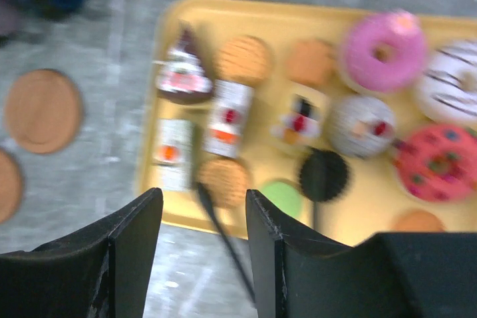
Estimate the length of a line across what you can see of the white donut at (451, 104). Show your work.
Actual size ≈ 6.5 cm
Edges: (453, 42), (453, 122)
Apparent size = 122 − 42 = 80 px
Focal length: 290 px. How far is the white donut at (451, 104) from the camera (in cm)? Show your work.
Distance from the camera = focal length × actual size / apparent size = 290 × 6.5 / 80 = 23.6 cm
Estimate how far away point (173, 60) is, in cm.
25.4
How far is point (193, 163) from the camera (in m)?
0.272
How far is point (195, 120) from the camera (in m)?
0.289
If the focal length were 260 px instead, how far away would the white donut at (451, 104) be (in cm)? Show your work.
Distance from the camera = focal length × actual size / apparent size = 260 × 6.5 / 80 = 21.1 cm
